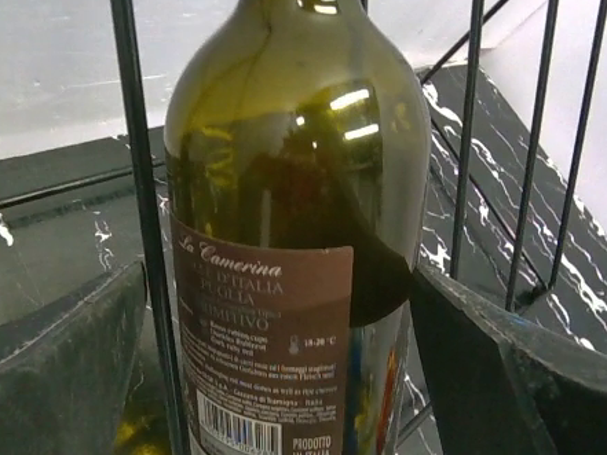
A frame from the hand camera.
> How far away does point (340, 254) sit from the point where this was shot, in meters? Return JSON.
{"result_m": 0.13}
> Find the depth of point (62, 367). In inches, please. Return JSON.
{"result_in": 3}
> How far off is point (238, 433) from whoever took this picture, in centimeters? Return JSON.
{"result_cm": 14}
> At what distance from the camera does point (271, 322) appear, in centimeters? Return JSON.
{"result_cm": 13}
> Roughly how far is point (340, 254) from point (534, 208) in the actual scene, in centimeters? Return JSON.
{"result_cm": 43}
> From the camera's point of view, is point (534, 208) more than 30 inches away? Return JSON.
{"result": false}
